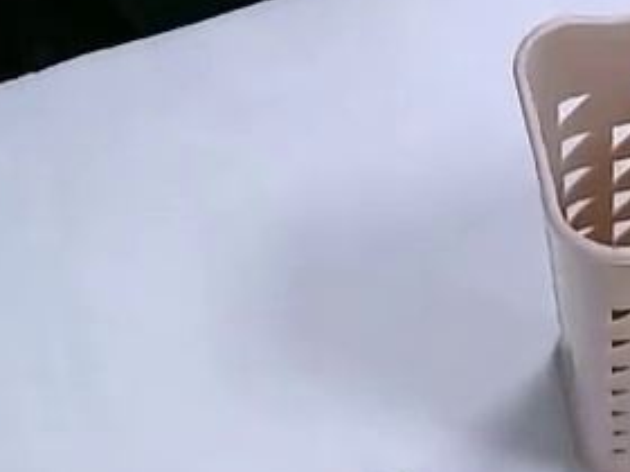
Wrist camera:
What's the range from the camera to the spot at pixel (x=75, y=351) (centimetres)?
42.9 centimetres
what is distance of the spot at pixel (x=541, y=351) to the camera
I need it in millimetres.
378 millimetres
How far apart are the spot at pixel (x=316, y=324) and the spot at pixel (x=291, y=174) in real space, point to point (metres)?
0.073 metres
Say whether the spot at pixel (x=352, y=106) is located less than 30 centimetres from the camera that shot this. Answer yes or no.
no
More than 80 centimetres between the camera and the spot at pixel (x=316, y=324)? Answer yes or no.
no
